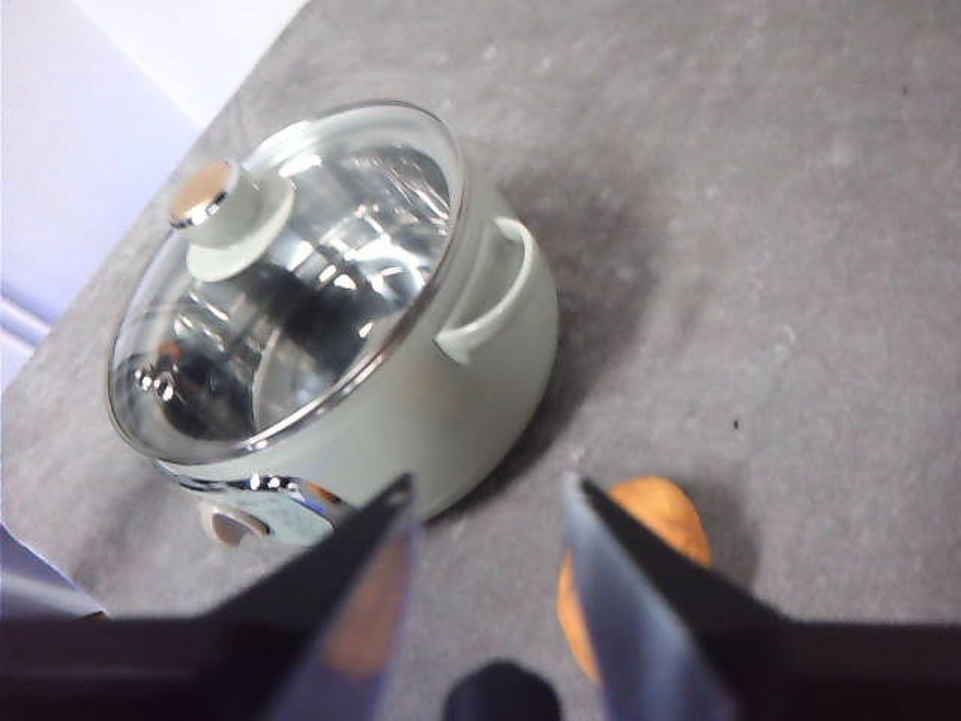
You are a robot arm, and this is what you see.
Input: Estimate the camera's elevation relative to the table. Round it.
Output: 33 cm
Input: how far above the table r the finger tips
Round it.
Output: 22 cm
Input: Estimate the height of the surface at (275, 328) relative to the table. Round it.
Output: 6 cm
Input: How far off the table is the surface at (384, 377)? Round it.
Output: 13 cm
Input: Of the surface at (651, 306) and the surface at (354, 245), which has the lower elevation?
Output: the surface at (651, 306)
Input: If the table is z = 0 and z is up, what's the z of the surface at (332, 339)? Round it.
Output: 4 cm
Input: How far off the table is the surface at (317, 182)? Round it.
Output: 12 cm
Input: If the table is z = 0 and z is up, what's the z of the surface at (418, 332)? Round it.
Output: 13 cm
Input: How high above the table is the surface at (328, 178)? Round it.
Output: 12 cm
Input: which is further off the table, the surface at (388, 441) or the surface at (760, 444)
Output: the surface at (388, 441)
